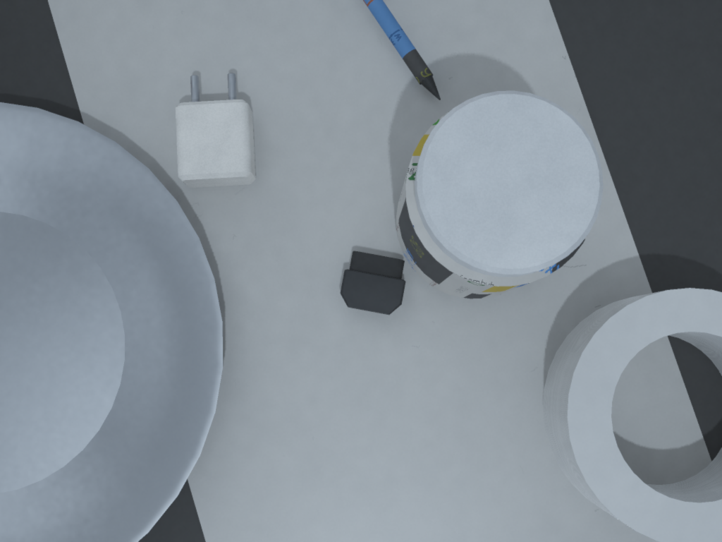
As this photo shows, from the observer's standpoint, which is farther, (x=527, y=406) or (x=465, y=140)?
(x=527, y=406)

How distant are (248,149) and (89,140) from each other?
3.11 inches

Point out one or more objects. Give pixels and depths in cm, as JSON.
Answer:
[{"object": "jar", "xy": [498, 195], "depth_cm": 31.4}]

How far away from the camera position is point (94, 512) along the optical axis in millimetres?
392

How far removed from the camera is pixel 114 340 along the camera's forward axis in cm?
40.9

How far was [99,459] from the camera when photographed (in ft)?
1.31

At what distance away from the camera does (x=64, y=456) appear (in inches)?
15.89

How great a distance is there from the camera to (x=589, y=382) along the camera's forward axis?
365 millimetres

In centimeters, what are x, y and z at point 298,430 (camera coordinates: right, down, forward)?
(-3.2, 8.0, 41.0)

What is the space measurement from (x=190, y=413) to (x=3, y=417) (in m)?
0.10

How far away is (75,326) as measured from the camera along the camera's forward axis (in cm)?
41.0

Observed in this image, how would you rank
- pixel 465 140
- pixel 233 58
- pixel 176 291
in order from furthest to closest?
pixel 233 58, pixel 176 291, pixel 465 140

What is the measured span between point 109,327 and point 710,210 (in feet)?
1.04

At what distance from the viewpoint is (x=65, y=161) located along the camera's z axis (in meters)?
0.41

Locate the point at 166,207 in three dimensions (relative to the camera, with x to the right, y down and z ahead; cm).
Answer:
(-9.6, -3.2, 39.9)

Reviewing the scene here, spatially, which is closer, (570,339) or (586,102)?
(570,339)

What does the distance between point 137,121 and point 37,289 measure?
3.96 inches

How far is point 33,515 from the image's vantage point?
15.59 inches
